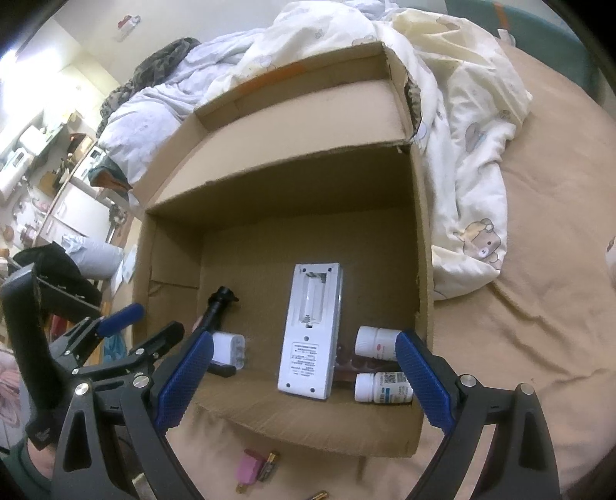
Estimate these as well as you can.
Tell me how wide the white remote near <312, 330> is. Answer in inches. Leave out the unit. 1.9
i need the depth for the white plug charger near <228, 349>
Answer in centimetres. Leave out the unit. 23.7
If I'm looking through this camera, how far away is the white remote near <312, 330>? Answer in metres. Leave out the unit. 0.197
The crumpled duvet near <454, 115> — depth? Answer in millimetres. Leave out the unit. 204
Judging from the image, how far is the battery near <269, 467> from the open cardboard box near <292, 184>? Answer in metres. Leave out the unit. 0.278
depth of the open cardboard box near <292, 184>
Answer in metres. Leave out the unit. 0.176
